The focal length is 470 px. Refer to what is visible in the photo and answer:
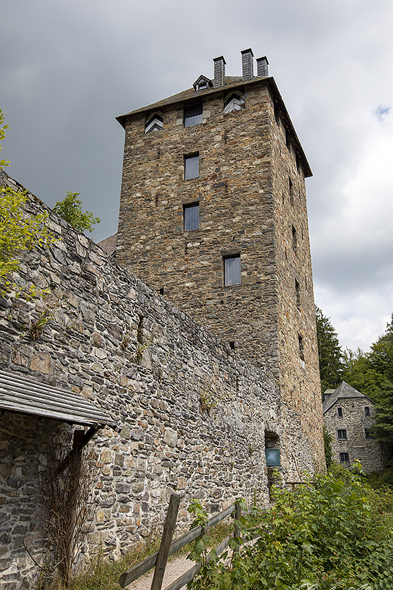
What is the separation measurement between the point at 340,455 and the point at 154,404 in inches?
1162

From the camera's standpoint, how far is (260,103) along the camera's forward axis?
1494cm

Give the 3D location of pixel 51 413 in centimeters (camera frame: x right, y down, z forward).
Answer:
(-125, 103, 407)

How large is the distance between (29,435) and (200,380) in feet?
14.3

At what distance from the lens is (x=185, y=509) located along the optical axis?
735cm

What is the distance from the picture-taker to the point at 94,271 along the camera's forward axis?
20.1 feet

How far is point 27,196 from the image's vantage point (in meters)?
5.18

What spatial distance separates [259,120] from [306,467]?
1072 cm

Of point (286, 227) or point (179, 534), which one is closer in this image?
point (179, 534)

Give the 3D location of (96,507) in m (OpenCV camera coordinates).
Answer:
(-1.14, 2.43, 5.36)

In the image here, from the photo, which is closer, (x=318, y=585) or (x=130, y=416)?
(x=318, y=585)

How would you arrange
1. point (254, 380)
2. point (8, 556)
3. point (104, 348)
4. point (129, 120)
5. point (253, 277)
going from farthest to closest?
point (129, 120) → point (253, 277) → point (254, 380) → point (104, 348) → point (8, 556)

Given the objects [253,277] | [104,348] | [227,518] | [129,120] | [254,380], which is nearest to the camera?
[104,348]

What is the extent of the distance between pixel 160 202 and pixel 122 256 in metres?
2.12

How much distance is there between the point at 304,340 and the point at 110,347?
411 inches

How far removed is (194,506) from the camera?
4129mm

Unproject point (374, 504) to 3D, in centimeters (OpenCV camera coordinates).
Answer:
(240, 284, 632)

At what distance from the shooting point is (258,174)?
14.2 meters

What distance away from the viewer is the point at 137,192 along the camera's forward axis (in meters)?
15.7

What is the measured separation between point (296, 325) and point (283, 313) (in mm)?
1599

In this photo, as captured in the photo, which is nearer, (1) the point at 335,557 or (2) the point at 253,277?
(1) the point at 335,557

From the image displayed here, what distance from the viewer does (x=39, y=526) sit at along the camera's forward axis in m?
4.49

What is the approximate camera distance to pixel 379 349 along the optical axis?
3951cm
